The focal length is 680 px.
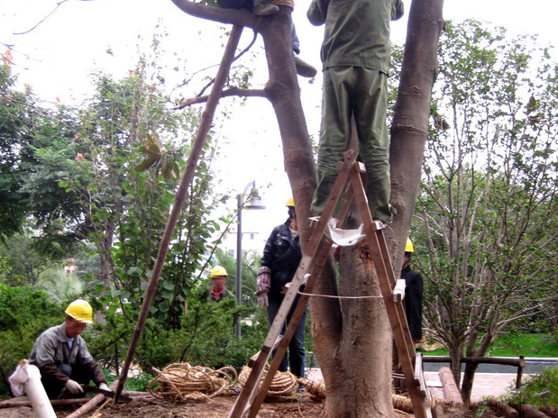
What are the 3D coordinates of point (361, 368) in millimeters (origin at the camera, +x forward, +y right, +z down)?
(4424, 541, 1043)

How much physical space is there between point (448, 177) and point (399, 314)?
5413 mm

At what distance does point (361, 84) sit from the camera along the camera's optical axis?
421 centimetres

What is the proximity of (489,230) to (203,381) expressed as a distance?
438 cm

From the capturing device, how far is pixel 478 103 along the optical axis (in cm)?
837

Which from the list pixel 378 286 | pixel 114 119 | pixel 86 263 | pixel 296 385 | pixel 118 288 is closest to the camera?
pixel 378 286

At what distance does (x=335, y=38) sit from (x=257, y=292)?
2.81 m

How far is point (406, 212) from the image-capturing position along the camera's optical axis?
4.66 m

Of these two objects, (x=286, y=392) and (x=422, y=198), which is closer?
(x=286, y=392)

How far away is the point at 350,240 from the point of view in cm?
367

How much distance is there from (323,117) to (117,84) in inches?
553

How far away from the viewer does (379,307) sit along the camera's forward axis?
449 centimetres

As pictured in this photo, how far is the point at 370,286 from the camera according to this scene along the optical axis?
179 inches

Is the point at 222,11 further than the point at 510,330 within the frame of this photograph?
No

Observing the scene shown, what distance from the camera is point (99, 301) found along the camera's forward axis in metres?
7.36

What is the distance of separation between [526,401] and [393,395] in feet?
4.95

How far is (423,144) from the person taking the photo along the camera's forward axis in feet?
15.8

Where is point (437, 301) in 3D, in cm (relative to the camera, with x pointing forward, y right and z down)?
(853, 199, 116)

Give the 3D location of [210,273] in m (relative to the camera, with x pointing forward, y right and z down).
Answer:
(9.48, -0.95, 0.89)

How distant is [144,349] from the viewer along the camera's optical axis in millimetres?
6809

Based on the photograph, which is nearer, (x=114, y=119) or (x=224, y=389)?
(x=224, y=389)

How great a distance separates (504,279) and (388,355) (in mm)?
3933

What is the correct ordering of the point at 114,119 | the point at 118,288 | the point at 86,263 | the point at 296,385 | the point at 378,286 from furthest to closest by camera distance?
the point at 86,263 → the point at 114,119 → the point at 118,288 → the point at 296,385 → the point at 378,286
